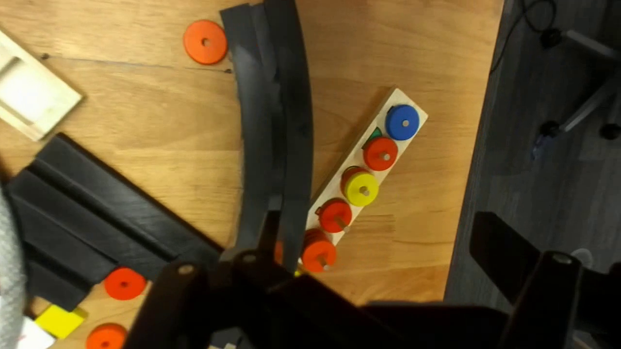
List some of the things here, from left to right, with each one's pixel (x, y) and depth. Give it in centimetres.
1. wooden peg board: [33, 100], 29.2 cm
2. yellow block: [59, 323], 34.0 cm
3. black grooved track: [78, 220], 32.0 cm
4. orange disc: [123, 283], 35.3 cm
5. orange disc: [204, 41], 31.4 cm
6. black grooved track: [265, 40], 29.5 cm
7. orange disc: [318, 252], 36.7 cm
8. wooden peg board: [331, 189], 38.4 cm
9. red disc: [335, 213], 38.1 cm
10. red disc: [350, 171], 37.8 cm
11. yellow disc: [361, 189], 36.9 cm
12. red disc: [380, 153], 37.5 cm
13. blue disc: [402, 121], 37.3 cm

